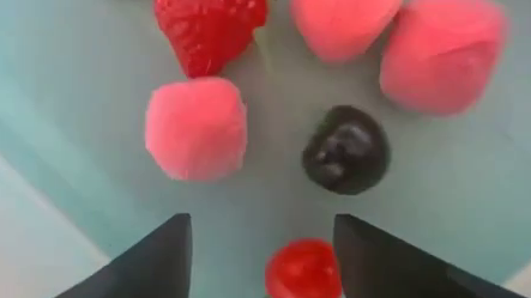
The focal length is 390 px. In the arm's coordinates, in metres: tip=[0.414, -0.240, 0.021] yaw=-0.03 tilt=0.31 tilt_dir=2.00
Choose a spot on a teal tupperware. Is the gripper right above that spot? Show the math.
Teal tupperware: at (36, 48)
Spot straight below the gripper: (269, 222)
Gap right in the picture: about -0.084 m
Gap up in the picture: about 0.062 m
Picture right, in the arm's axes = (cos(yaw), sin(yaw)) = (cos(-0.03), sin(-0.03)) = (1.000, -0.030)
Picture up, in the arm's axes = (-sin(yaw), cos(yaw)) = (0.030, 1.000)
Move = gap right * picture right + gap up * picture up = -0.084 * (1.000, -0.030) + 0.062 * (0.030, 1.000) = (-0.082, 0.065) m
New position = tip + move = (0.414, -0.240) + (-0.082, 0.065) = (0.332, -0.175) m
Length of the move = sqrt((-0.082)^2 + 0.065^2) = 0.105 m
Lined up (within 0.02 m)? 0.105 >= 0.02, so no
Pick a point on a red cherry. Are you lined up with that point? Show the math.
Red cherry: at (302, 268)
Spot straight below the gripper: (269, 222)
Gap right in the picture: about 0.011 m
Gap up in the picture: about -0.013 m
Picture right, in the arm's axes = (cos(yaw), sin(yaw)) = (cos(-0.03), sin(-0.03)) = (1.000, -0.030)
Picture up, in the arm's axes = (-sin(yaw), cos(yaw)) = (0.030, 1.000)
Move = gap right * picture right + gap up * picture up = 0.011 * (1.000, -0.030) + (-0.013) * (0.030, 1.000) = (0.011, -0.013) m
New position = tip + move = (0.414, -0.240) + (0.011, -0.013) = (0.425, -0.253) m
Length of the move = sqrt(0.011^2 + (-0.013)^2) = 0.017 m
Lined up (within 0.02 m)? 0.017 < 0.02, so yes
